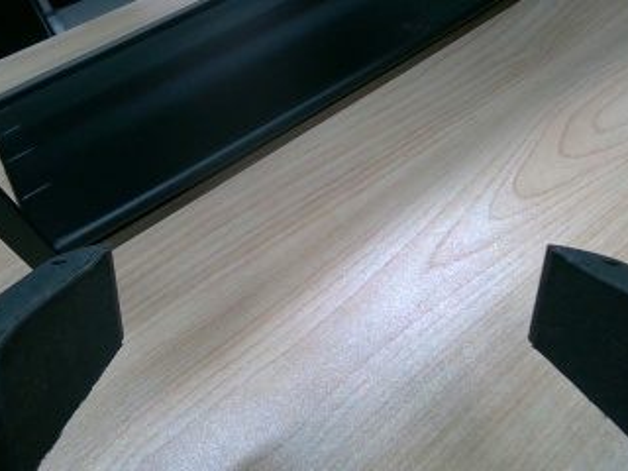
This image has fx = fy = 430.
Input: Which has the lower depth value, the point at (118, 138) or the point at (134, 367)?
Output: The point at (134, 367).
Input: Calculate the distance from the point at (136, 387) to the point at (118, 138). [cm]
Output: ~18.6 cm.
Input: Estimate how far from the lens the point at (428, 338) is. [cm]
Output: ~17.3 cm.
